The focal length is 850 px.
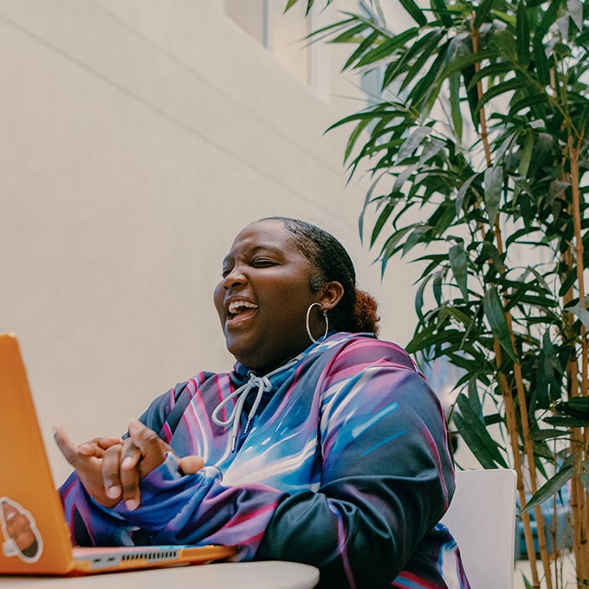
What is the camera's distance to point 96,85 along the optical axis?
3.96 metres

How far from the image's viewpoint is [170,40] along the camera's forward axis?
4452 millimetres

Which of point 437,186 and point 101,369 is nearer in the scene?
point 437,186

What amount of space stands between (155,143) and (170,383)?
121 cm

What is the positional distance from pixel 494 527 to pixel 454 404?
70cm

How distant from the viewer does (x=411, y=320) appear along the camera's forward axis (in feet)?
24.3

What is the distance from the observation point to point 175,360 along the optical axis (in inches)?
170

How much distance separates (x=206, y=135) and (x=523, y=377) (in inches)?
117

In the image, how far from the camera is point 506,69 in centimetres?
196

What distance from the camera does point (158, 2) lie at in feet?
14.4

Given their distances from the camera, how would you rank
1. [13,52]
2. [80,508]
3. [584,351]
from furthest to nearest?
[13,52] → [584,351] → [80,508]

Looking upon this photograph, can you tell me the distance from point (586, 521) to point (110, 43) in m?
3.12

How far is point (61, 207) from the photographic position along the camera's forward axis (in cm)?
370

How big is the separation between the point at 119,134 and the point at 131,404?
4.21 feet

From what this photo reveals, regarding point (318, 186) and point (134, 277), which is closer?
point (134, 277)

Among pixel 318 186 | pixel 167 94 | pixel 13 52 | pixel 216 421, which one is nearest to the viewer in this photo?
pixel 216 421

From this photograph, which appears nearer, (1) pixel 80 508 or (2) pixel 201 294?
(1) pixel 80 508

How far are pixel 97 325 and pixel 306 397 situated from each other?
2.79m

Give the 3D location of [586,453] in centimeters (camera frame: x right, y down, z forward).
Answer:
(64, 35, 185)

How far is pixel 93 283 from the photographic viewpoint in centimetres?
384

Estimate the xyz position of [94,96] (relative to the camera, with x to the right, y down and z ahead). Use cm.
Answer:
(-92, -91, 395)

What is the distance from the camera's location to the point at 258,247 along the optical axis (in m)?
1.51

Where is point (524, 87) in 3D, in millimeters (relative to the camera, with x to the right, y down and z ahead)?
(525, -473, 1952)
